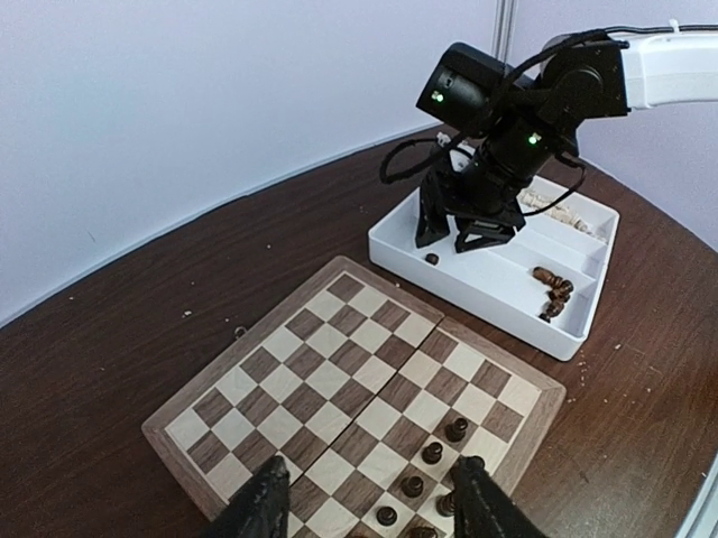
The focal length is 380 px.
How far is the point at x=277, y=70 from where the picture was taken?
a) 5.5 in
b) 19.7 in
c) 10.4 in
b
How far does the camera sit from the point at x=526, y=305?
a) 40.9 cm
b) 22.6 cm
a
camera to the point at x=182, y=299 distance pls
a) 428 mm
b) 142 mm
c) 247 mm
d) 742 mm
a
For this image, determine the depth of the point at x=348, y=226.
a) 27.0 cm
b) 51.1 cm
b
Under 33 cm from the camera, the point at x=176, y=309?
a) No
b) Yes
a
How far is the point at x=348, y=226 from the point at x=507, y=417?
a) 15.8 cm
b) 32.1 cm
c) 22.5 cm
b
